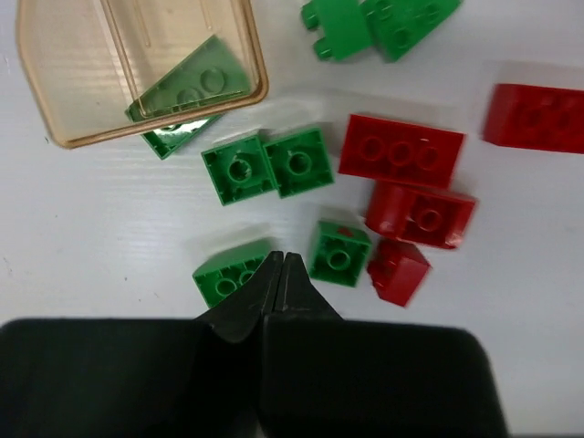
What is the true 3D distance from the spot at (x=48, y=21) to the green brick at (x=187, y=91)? 0.081 m
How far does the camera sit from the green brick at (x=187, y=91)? 0.182 m
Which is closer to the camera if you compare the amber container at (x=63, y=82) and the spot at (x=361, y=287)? the amber container at (x=63, y=82)
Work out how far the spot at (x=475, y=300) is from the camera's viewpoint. 0.254 m
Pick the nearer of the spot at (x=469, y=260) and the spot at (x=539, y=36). the spot at (x=539, y=36)
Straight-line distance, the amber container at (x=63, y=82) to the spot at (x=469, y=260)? 0.270 m
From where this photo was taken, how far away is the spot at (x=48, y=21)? 0.182 m
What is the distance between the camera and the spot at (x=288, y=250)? 0.235 m
